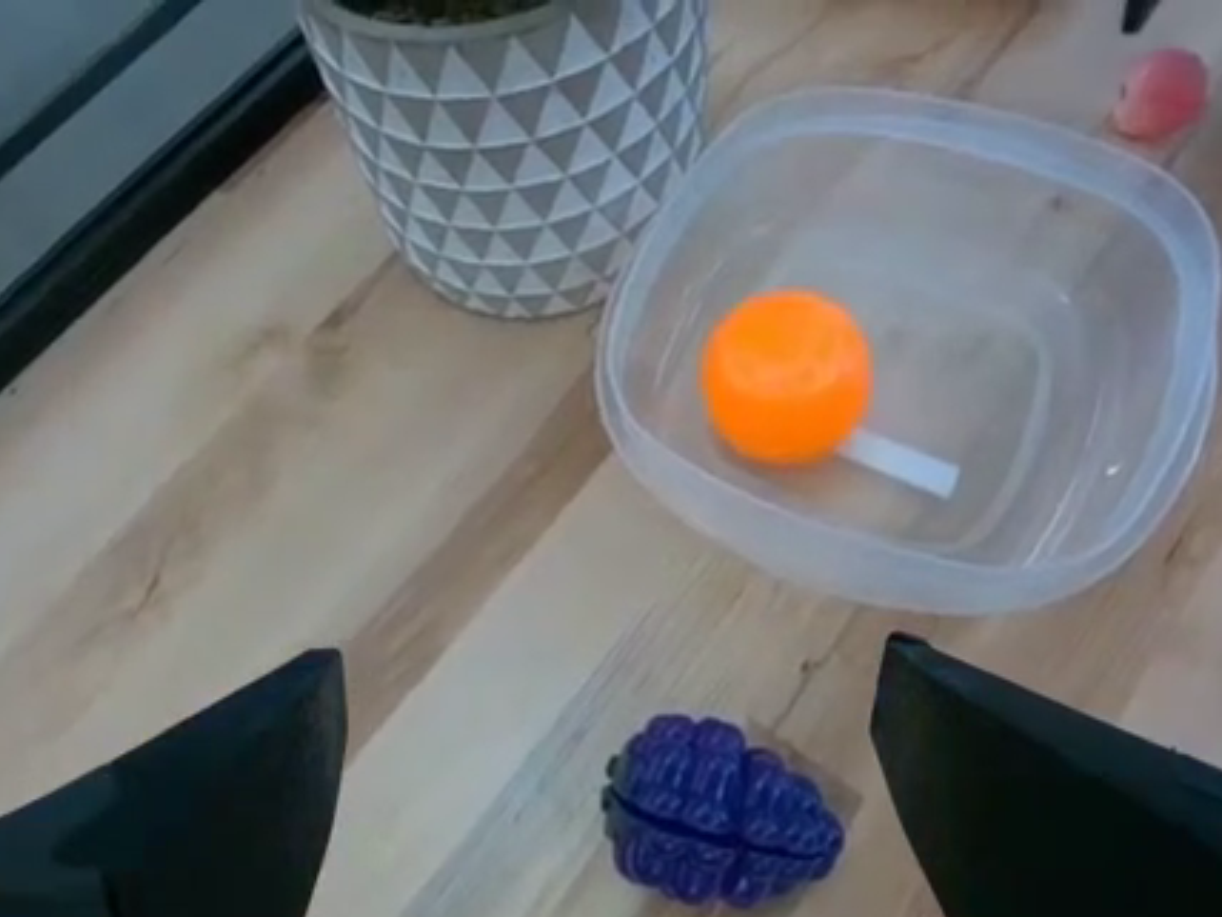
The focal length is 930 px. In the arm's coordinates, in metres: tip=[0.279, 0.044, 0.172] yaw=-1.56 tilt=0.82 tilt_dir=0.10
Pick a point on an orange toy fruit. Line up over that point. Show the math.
Orange toy fruit: at (783, 372)
Spot straight below the gripper: (613, 855)
Offset right in the image ≈ 0.057 m
Offset up in the image ≈ 0.134 m
Image right, in the arm's axes = (cos(yaw), sin(yaw)) = (cos(-1.56), sin(-1.56)) = (0.011, -1.000)
Image up, in the arm's axes = (-sin(yaw), cos(yaw)) = (1.000, 0.011)
Move = offset right × image right + offset up × image up = 0.057 × (0.011, -1.000) + 0.134 × (1.000, 0.011) = (0.135, -0.056) m
Goal = tip + move = (0.279, 0.044) + (0.135, -0.056) = (0.414, -0.012) m
Distance to move = √(0.135² + (-0.056)²) = 0.146 m
Lined up before moving (within 0.02 m)? 0.146 ≥ 0.02, so no
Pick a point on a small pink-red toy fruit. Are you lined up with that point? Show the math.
Small pink-red toy fruit: at (1157, 109)
Spot straight below the gripper: (613, 855)
Offset right in the image ≈ 0.214 m
Offset up in the image ≈ 0.260 m
Image right, in the arm's axes = (cos(yaw), sin(yaw)) = (cos(-1.56), sin(-1.56)) = (0.011, -1.000)
Image up, in the arm's axes = (-sin(yaw), cos(yaw)) = (1.000, 0.011)
Move = offset right × image right + offset up × image up = 0.214 × (0.011, -1.000) + 0.260 × (1.000, 0.011) = (0.262, -0.211) m
Goal = tip + move = (0.279, 0.044) + (0.262, -0.211) = (0.541, -0.167) m
Distance to move = √(0.262² + (-0.211)²) = 0.336 m
Lined up (within 0.02 m)? 0.336 ≥ 0.02, so no
